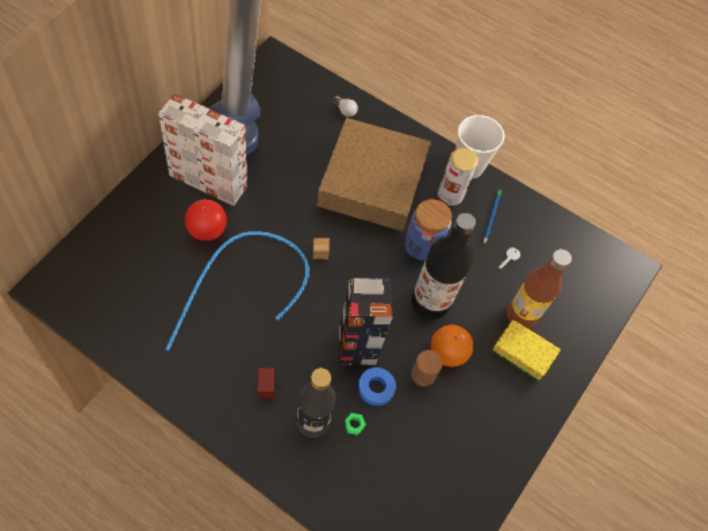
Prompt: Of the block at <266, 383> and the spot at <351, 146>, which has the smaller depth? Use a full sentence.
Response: In the depth comparison of the block at <266, 383> and the spot at <351, 146>, the closer one is the block at <266, 383>.

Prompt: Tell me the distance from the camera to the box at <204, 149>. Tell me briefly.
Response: The box at <204, 149> is at a depth of 1.50 m.

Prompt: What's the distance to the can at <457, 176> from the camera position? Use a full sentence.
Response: The camera is separated from the can at <457, 176> by 1.59 m.

